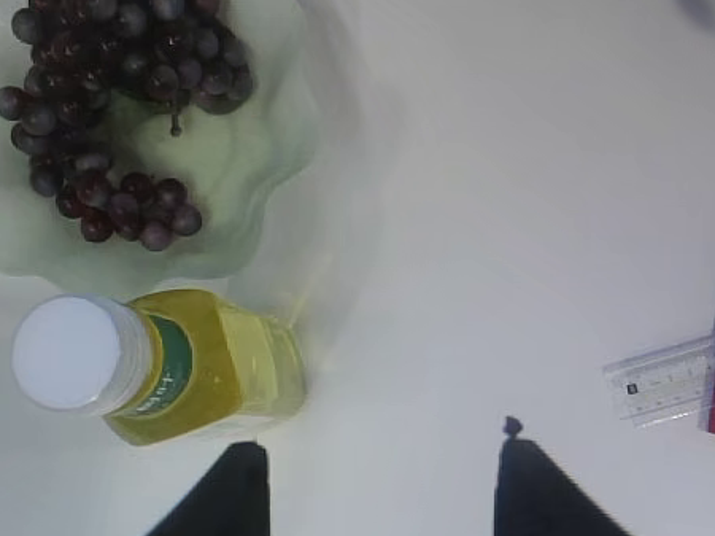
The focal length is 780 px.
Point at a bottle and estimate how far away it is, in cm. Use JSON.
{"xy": [169, 365], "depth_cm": 28.8}
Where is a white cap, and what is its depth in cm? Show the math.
Position in the image: (81, 345)
Edge pixels: (74, 410), (90, 295)
Span in the image = sqrt((90 - 74)^2 + (410 - 295)^2) = 116 px
Physical span: about 3.8 cm
Depth = focal length * physical span / span in the image = 780 * 3.8 / 116 = 25.6 cm
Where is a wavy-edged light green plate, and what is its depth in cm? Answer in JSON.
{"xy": [232, 158], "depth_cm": 47.5}
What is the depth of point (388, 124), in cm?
46.7
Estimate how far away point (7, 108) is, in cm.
43.9
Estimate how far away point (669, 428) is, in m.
0.418
